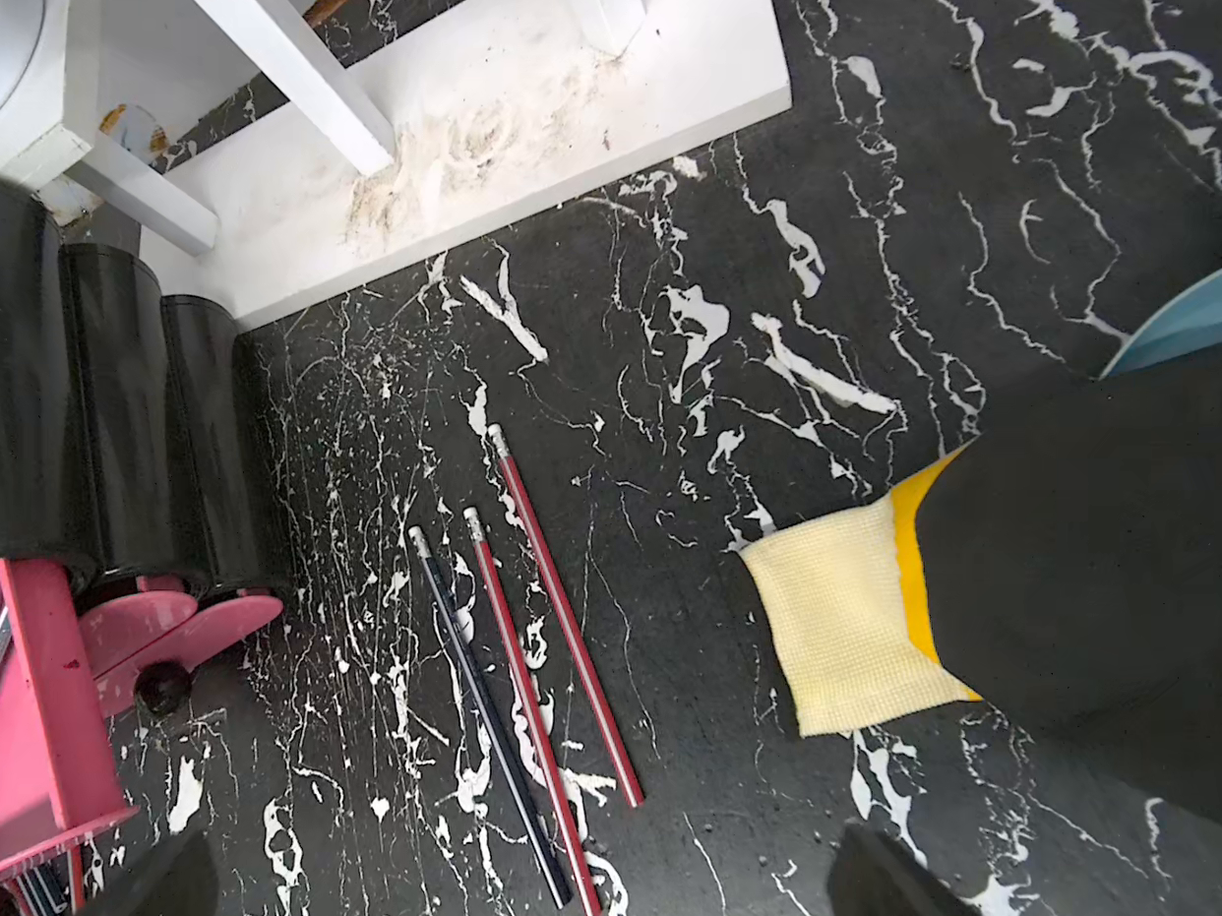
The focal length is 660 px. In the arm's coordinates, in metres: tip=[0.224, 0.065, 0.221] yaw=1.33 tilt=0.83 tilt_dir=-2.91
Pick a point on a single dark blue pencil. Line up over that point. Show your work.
Single dark blue pencil: pixel (491, 718)
Spot straight below the gripper: (751, 741)
Gap right in the image: about -0.123 m
Gap up in the image: about 0.005 m
Image right, in the arm's axes = (cos(yaw), sin(yaw)) = (cos(1.33), sin(1.33)) = (0.238, 0.971)
Image up, in the arm's axes = (-sin(yaw), cos(yaw)) = (-0.971, 0.238)
Move = gap right * image right + gap up * image up = -0.123 * (0.238, 0.971) + 0.005 * (-0.971, 0.238) = (-0.034, -0.118) m
Goal = tip + move = (0.224, 0.065) + (-0.034, -0.118) = (0.190, -0.053) m
Distance to move = sqrt((-0.034)^2 + (-0.118)^2) = 0.123 m
Lined up to begin with (within 0.02 m)? 0.123 >= 0.02, so no
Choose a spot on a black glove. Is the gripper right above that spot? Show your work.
Black glove: pixel (1194, 557)
Spot straight below the gripper: (751, 741)
Gap right in the image: about 0.142 m
Gap up in the image: about 0.060 m
Image right, in the arm's axes = (cos(yaw), sin(yaw)) = (cos(1.33), sin(1.33)) = (0.238, 0.971)
Image up, in the arm's axes = (-sin(yaw), cos(yaw)) = (-0.971, 0.238)
Move = gap right * image right + gap up * image up = 0.142 * (0.238, 0.971) + 0.060 * (-0.971, 0.238) = (-0.024, 0.152) m
Goal = tip + move = (0.224, 0.065) + (-0.024, 0.152) = (0.200, 0.217) m
Distance to move = sqrt((-0.024)^2 + 0.152^2) = 0.154 m
Lined up (within 0.02 m)? 0.154 >= 0.02, so no
